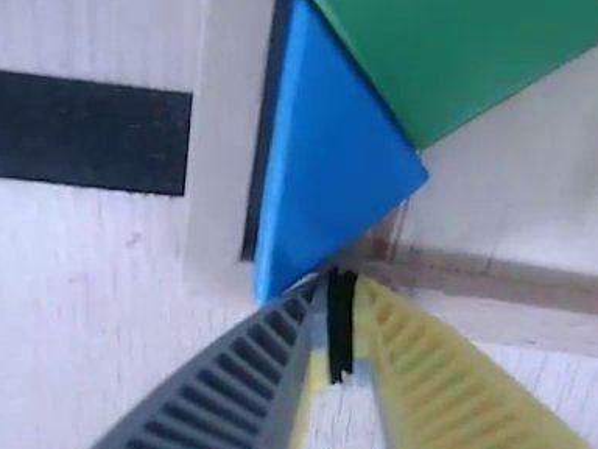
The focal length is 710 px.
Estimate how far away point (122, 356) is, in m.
0.131
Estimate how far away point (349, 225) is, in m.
0.109
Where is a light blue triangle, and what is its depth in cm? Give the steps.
Pixel: (326, 166)
Endpoints: (266, 147), (422, 166)
Apparent size = √((422 - 266)² + (166 - 147)²) = 157 px
Actual size ≈ 2.4 cm
Distance = focal length · actual size / apparent size = 710 · 2.4 / 157 = 10.9 cm
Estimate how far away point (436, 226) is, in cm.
12.2
